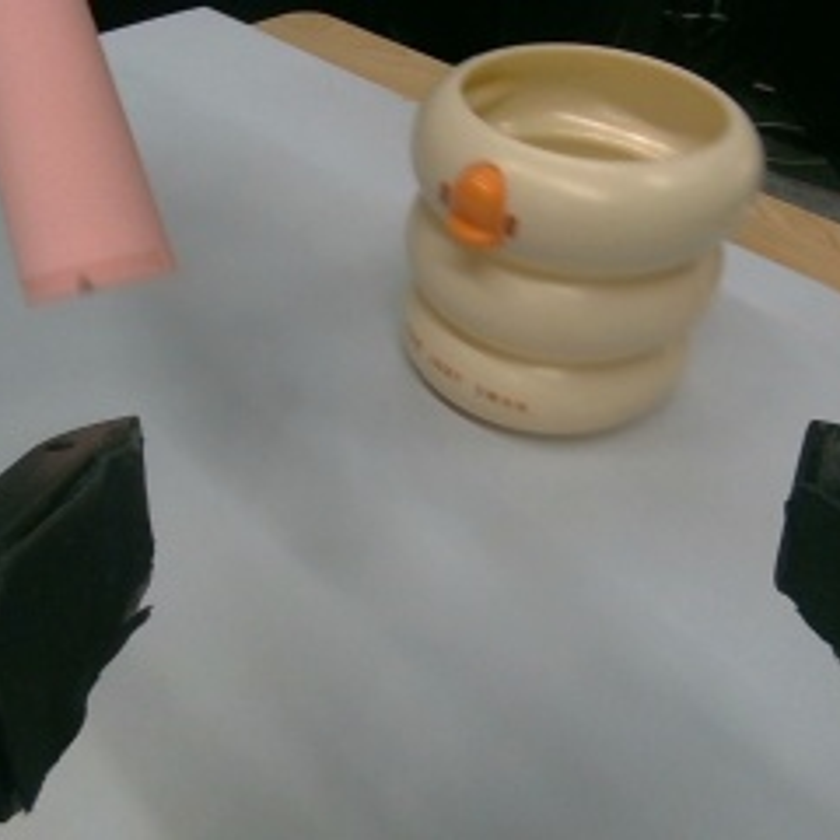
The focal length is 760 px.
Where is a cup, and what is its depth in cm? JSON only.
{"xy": [582, 239], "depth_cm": 19.9}
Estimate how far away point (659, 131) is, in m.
0.246
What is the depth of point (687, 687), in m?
0.201
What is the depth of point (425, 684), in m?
0.199
